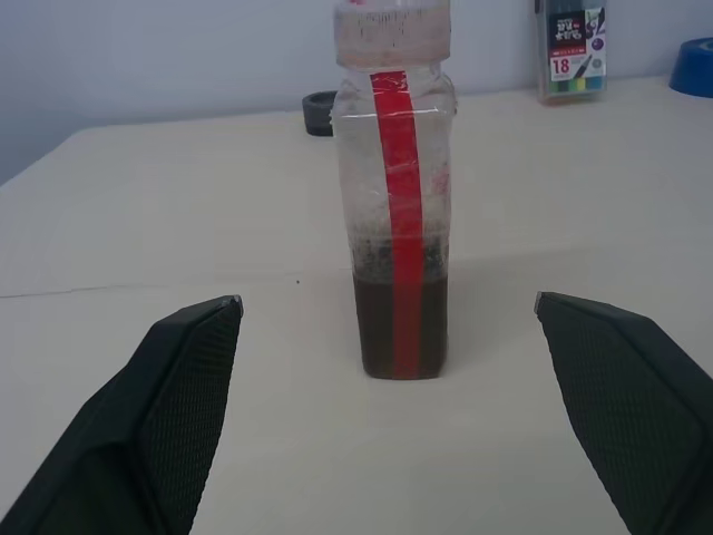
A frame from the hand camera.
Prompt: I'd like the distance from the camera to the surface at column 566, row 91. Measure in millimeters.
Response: 537

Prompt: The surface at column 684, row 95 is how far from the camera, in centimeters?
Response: 54.1

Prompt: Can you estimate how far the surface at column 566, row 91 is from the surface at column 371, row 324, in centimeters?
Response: 48.3

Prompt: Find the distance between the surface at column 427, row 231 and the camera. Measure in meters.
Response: 0.178

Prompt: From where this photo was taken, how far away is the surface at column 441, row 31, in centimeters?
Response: 14.4

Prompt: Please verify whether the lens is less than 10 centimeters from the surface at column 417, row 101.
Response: no

